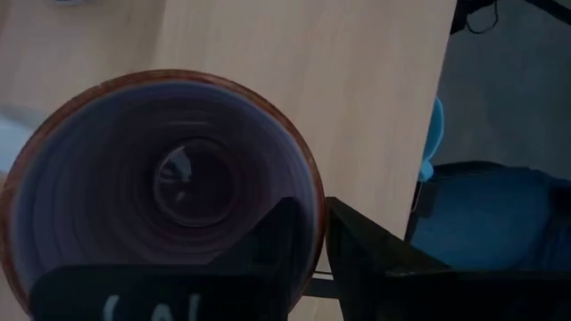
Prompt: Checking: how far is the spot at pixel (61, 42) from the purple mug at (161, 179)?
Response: The actual distance between the spot at pixel (61, 42) and the purple mug at (161, 179) is close to 10.0 inches.

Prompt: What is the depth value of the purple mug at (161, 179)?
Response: The distance from the camera to the purple mug at (161, 179) comes out to 5.2 inches.

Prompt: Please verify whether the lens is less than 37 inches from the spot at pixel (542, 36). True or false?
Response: False.

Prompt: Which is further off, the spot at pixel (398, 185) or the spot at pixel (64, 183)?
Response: Of the pair the spot at pixel (398, 185) and the spot at pixel (64, 183), the one farther out is the spot at pixel (398, 185).

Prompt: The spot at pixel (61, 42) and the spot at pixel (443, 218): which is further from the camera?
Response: From the camera's viewpoint, the farther of the spot at pixel (61, 42) and the spot at pixel (443, 218) is the spot at pixel (443, 218).

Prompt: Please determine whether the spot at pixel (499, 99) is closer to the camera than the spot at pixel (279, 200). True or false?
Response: False.

